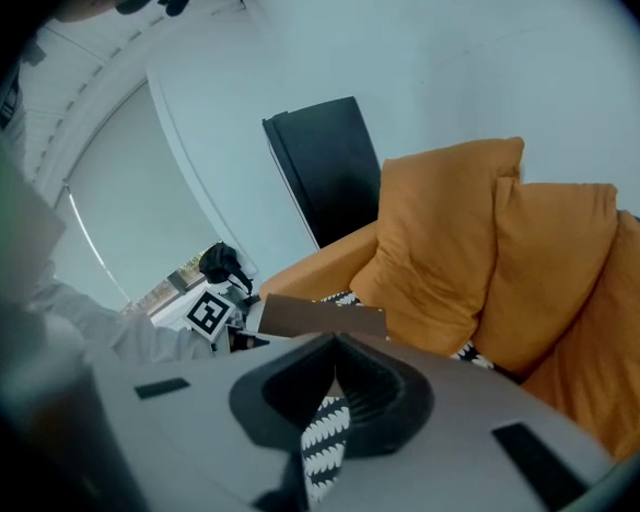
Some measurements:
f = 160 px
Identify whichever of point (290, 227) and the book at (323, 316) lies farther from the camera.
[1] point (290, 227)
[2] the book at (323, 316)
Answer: 1
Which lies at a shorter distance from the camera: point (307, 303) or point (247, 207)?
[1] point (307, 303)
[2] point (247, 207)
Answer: 1
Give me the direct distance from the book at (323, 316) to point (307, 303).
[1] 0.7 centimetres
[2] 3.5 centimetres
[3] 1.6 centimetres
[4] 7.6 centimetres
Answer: 2
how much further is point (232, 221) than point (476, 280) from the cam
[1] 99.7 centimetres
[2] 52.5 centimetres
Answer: 1
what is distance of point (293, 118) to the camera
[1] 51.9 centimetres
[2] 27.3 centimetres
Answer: 1
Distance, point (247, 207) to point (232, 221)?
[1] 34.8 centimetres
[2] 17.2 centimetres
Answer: 2
